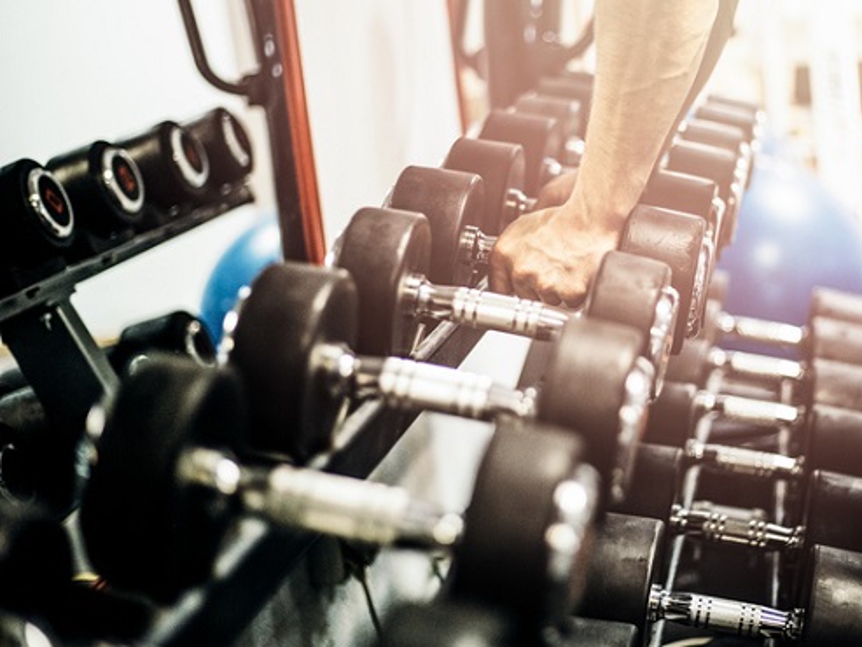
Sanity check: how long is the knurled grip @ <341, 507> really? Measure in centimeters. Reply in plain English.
End to end, the knurled grip @ <341, 507> spans about 15.5cm.
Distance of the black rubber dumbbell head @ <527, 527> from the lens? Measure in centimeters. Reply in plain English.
Seen from the camera, the black rubber dumbbell head @ <527, 527> lies at a depth of 94.0cm.
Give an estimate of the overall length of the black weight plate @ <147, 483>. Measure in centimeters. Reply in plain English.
Tip to tip, the black weight plate @ <147, 483> measures about 16.4cm.
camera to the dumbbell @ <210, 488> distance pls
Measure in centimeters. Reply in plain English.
Seen from the camera, the dumbbell @ <210, 488> lies at a depth of 98.9cm.
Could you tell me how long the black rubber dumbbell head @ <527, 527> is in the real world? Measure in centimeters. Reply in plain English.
The longest visible dimension of the black rubber dumbbell head @ <527, 527> is 13.8cm.
